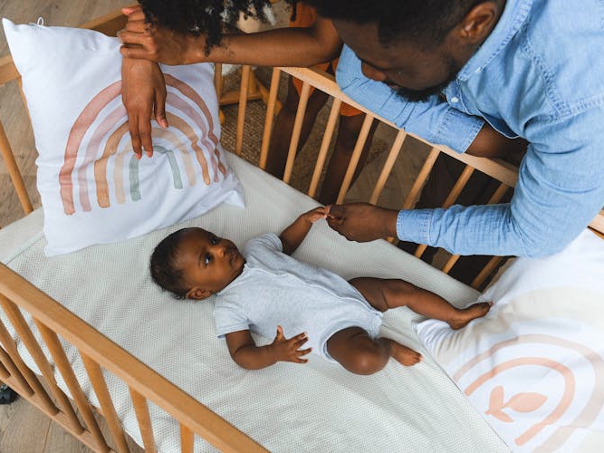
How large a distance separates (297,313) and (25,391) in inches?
25.7

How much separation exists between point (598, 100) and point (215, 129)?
0.87 metres

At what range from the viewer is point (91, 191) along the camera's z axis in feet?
3.28

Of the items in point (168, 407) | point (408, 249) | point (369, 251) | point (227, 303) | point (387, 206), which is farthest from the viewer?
point (387, 206)

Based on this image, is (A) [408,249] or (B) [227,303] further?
(A) [408,249]

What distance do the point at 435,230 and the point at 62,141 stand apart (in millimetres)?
758

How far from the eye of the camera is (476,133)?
85cm

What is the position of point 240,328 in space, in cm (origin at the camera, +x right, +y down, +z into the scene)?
(-13, 22, 99)

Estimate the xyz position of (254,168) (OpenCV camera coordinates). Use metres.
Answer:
(-0.14, -0.17, 1.33)

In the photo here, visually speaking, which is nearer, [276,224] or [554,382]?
[554,382]

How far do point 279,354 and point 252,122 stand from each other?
1342 mm

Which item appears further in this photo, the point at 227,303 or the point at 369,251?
the point at 369,251

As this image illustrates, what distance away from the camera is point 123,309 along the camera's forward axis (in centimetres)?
102

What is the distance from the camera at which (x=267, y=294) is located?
1.05 m

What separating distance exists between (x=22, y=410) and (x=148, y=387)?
3.07 ft

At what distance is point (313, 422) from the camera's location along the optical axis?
0.92 meters

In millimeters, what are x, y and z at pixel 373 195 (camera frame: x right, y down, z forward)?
(190, -83, 1217)

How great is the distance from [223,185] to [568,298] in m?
0.84

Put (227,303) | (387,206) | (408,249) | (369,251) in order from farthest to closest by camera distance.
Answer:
(387,206) → (408,249) → (369,251) → (227,303)

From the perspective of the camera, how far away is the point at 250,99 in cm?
211

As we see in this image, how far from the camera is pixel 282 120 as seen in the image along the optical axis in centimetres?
145

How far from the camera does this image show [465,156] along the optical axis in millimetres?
956

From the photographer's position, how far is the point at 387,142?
2090 millimetres
